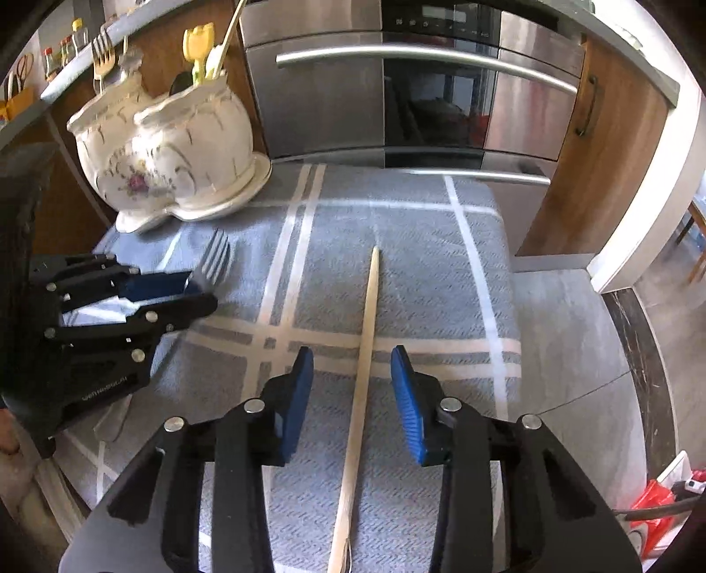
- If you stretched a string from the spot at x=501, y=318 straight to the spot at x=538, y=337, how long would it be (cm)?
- about 69.1 centimetres
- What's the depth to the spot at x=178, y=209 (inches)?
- about 7.7 inches
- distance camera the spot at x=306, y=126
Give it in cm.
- about 38.7 centimetres
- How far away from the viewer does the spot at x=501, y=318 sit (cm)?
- about 14.3 centimetres
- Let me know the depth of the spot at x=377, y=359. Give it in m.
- about 0.138 metres
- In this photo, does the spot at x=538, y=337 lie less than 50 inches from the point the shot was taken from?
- yes
